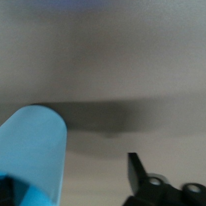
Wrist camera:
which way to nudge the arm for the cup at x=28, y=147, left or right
Left
